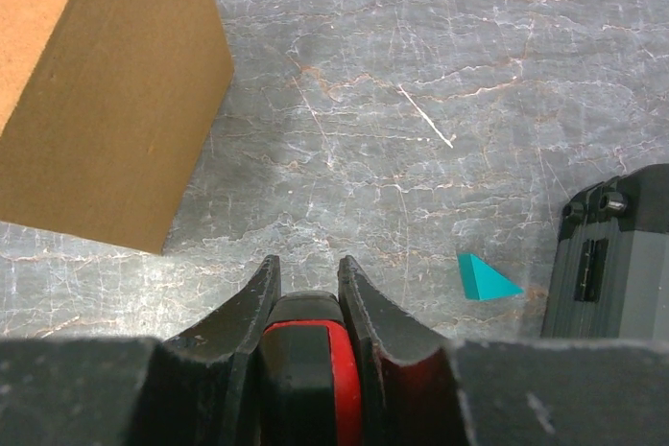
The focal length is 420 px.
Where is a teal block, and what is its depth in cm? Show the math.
Location: (487, 285)
Endpoints: (471, 300), (493, 269)
Apparent span = √((493 − 471)² + (300 − 269)²) = 38 px
Physical span ≈ 2.8 cm
Depth = focal length × physical span ÷ apparent span = 420 × 2.8 ÷ 38 = 30.9 cm
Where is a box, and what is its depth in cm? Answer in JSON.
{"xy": [71, 77], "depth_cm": 15.3}
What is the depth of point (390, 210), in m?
0.331
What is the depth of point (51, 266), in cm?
31.0
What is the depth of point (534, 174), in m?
0.343
